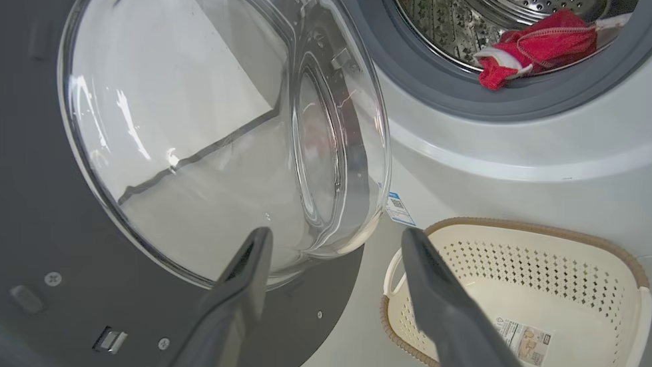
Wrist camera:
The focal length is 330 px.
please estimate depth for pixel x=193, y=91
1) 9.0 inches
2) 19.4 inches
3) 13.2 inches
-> 1)
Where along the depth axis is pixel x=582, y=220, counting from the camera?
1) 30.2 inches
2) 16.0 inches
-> 2)
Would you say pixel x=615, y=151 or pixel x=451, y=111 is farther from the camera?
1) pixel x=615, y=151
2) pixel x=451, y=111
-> 2)
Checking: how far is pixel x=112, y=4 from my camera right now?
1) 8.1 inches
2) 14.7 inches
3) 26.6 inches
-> 1)
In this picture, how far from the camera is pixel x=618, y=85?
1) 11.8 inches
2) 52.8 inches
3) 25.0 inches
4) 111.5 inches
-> 1)
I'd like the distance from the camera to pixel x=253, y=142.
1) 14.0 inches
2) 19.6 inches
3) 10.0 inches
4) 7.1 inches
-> 3)
